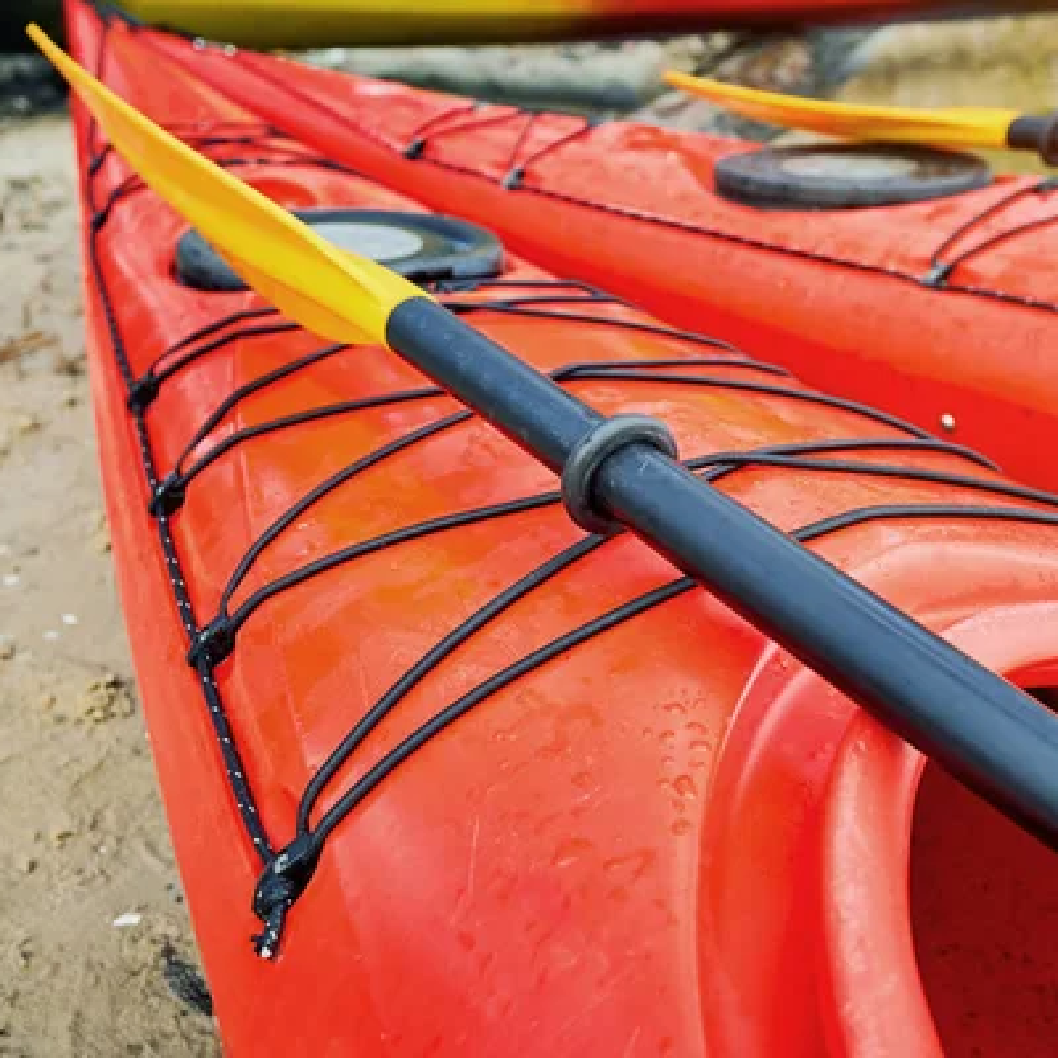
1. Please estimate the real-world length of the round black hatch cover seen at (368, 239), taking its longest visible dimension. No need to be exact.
26 cm
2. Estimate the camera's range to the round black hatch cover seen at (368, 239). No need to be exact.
113 cm
